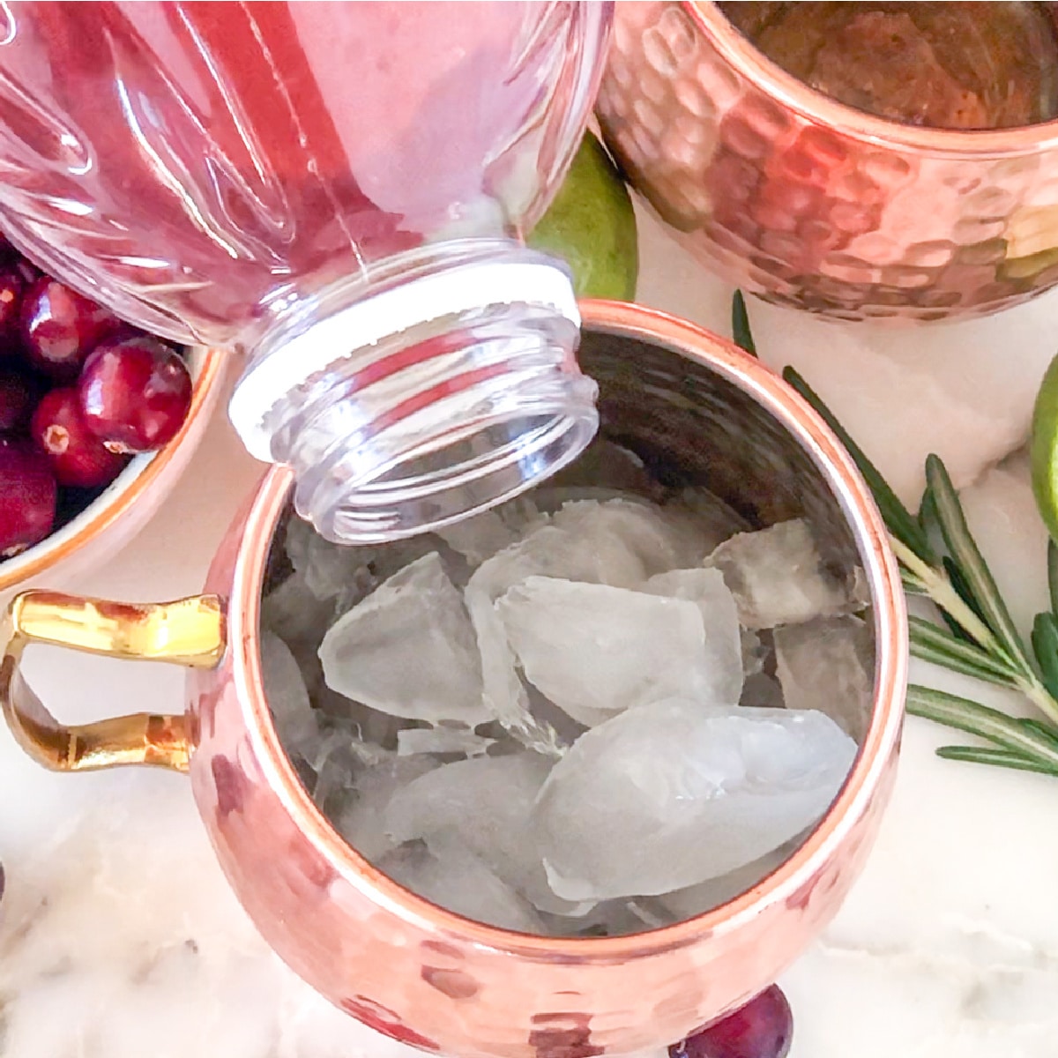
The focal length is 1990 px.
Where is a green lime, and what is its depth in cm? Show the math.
Pixel: (593, 226)
Endpoints: (585, 132), (602, 295)
Size in pixels = sqrt((602 - 585)^2 + (295 - 132)^2) = 164 px
Physical size: about 2.5 cm
Distance = focal length * physical size / size in pixels = 1990 * 2.5 / 164 = 30.3 cm
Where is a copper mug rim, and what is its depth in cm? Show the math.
Pixel: (741, 904)
Endpoints: (291, 814), (889, 549)
Size in pixels = sqrt((889 - 291)^2 + (814 - 549)^2) = 654 px
Physical size: about 7.8 cm
Distance = focal length * physical size / size in pixels = 1990 * 7.8 / 654 = 23.7 cm
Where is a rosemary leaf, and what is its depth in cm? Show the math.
Pixel: (972, 562)
Endpoints: (926, 457), (1027, 673)
Size in pixels = sqrt((1027 - 926)^2 + (673 - 457)^2) = 238 px
Physical size: about 3.7 cm
Distance = focal length * physical size / size in pixels = 1990 * 3.7 / 238 = 30.9 cm
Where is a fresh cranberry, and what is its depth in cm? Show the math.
Pixel: (134, 393)
Endpoints: (128, 450), (143, 337)
Size in pixels = sqrt((143 - 128)^2 + (450 - 337)^2) = 114 px
Physical size: about 1.6 cm
Distance = focal length * physical size / size in pixels = 1990 * 1.6 / 114 = 27.9 cm
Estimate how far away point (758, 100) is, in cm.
26.0
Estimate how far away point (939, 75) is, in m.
0.312
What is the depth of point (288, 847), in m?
0.234
